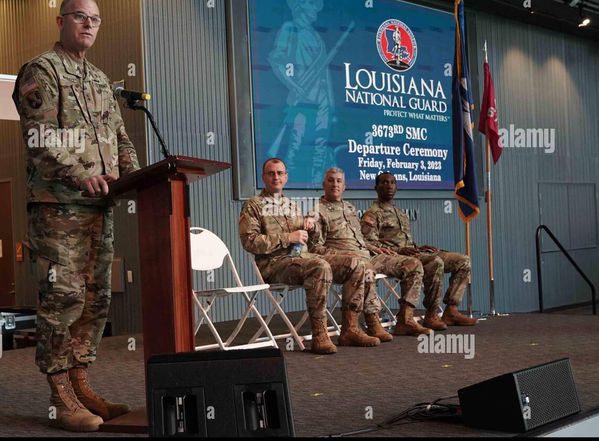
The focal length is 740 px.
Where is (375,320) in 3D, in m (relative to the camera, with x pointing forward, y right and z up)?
(5.54, 0.57, -0.76)

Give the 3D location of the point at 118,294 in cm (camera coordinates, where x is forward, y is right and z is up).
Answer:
(720, -177, -73)

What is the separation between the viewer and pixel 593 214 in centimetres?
1253

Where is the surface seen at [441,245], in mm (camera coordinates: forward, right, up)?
(9621, 1843, -320)

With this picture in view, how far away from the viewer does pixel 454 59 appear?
720 cm

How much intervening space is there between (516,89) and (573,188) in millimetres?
2157

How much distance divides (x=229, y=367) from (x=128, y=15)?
558 cm

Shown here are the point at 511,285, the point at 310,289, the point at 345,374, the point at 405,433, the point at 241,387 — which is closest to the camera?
the point at 241,387

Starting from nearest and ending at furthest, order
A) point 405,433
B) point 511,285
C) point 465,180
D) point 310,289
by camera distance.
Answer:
point 405,433 < point 310,289 < point 465,180 < point 511,285

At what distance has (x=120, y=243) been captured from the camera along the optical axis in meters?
7.14

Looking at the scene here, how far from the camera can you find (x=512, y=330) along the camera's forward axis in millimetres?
6004

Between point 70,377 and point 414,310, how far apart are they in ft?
17.3

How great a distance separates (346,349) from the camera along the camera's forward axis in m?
5.15

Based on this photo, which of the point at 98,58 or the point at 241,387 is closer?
the point at 241,387

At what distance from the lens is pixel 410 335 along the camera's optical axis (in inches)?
228

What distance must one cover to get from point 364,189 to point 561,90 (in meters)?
5.31

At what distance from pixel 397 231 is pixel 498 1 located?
5270 millimetres

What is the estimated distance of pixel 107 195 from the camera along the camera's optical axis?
111 inches

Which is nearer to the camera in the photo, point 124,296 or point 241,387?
point 241,387

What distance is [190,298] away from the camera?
2681mm

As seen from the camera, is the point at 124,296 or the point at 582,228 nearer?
the point at 124,296

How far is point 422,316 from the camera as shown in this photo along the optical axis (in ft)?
22.2

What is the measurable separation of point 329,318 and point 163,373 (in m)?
4.52
